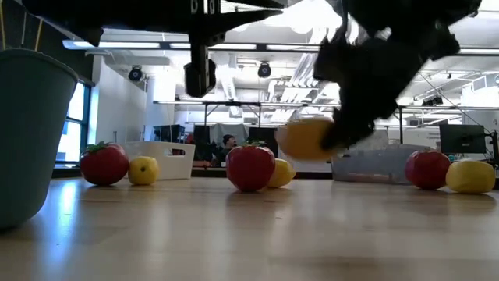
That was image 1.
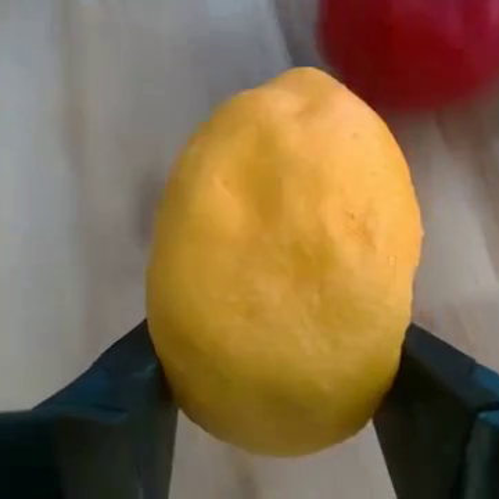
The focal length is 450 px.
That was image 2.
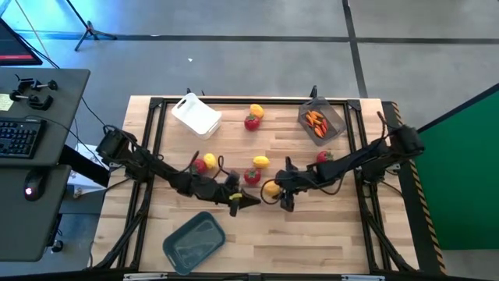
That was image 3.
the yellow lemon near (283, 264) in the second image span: 7 cm
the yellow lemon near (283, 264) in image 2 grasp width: 5 cm
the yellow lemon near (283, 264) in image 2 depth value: 7 cm
